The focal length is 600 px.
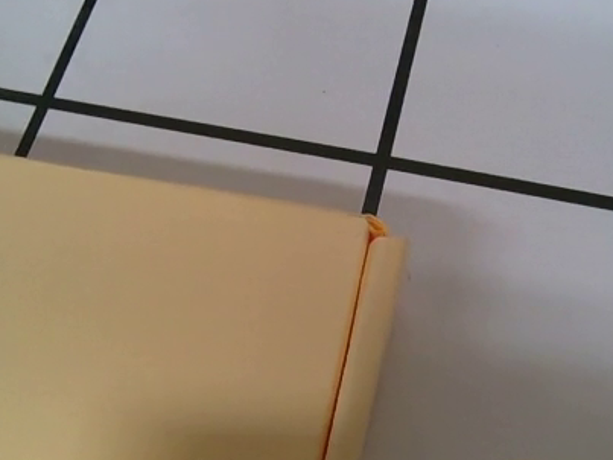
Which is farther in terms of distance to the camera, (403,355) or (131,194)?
(403,355)

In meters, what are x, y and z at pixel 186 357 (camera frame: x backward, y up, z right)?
(-0.103, -0.022, -0.021)

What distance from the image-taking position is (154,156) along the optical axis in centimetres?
16.9

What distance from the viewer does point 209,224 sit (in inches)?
4.46

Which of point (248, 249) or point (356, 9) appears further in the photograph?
point (356, 9)

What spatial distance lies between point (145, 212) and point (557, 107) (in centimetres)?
11.2

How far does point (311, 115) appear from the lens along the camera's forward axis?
169 millimetres

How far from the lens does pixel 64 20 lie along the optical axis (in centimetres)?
19.2

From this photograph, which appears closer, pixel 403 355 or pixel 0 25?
pixel 403 355

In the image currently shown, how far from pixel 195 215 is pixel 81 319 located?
0.092 ft

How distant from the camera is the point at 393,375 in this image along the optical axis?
0.455 ft

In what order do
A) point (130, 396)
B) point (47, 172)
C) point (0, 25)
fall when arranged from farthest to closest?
point (0, 25), point (47, 172), point (130, 396)

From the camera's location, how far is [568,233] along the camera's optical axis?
14.8cm

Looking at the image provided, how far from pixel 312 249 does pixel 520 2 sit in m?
0.12

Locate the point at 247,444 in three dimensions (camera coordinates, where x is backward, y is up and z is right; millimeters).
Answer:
(-96, -35, -10)

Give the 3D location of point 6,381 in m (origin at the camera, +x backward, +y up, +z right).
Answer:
(-0.109, -0.027, -0.054)

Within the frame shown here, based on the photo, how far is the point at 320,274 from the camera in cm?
10.6

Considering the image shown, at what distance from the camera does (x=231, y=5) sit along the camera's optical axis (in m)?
0.19

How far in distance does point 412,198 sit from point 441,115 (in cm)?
2.6

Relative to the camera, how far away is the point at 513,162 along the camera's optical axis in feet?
0.51

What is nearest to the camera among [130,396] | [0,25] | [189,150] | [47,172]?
[130,396]

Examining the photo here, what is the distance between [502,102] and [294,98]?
0.06 metres

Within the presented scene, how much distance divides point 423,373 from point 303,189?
0.06 m
